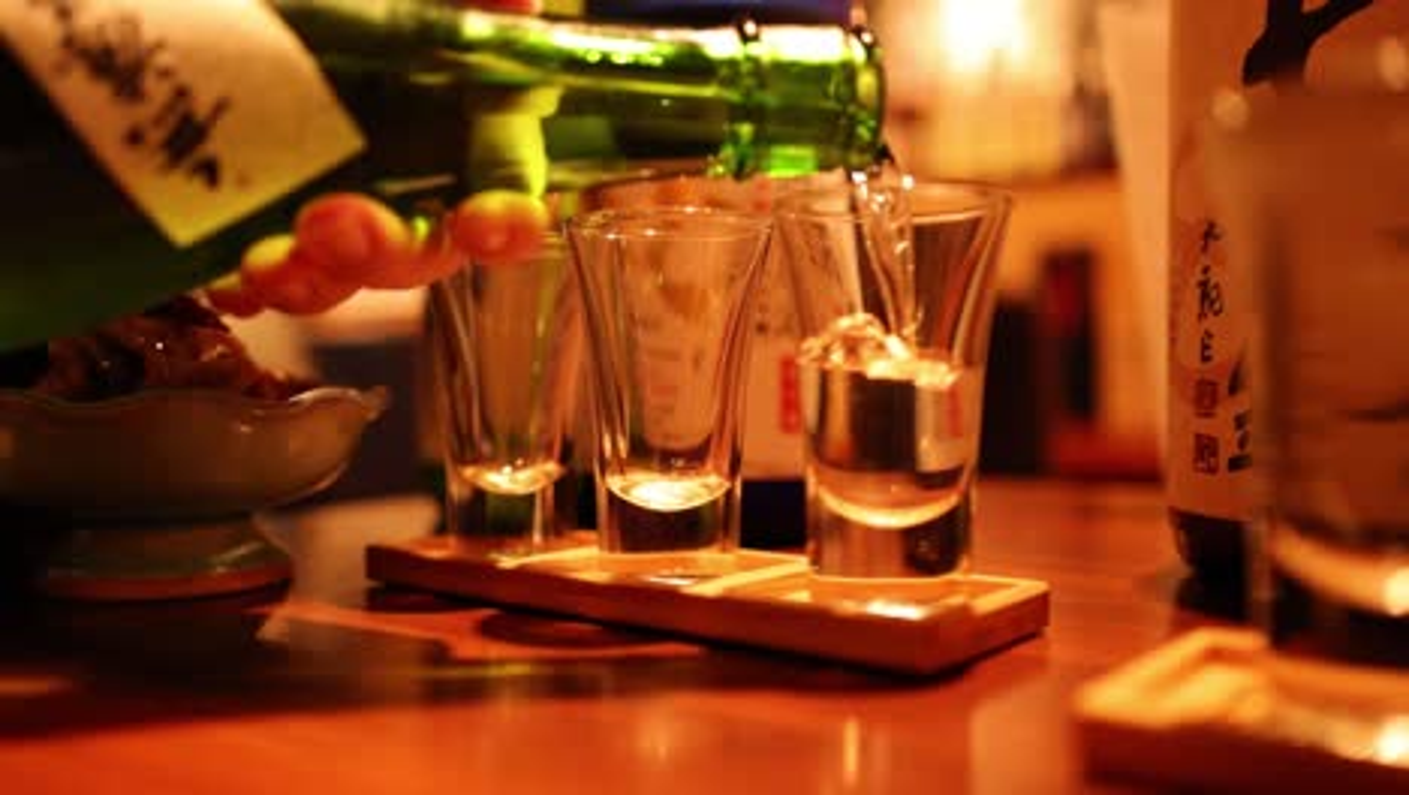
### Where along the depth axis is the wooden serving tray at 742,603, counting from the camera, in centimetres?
I'd say 54.6 cm.

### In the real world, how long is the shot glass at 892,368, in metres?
It measures roughly 0.094 m.

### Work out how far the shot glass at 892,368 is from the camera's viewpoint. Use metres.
0.550 m from the camera.

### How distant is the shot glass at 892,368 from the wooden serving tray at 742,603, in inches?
That's roughly 2.6 in.

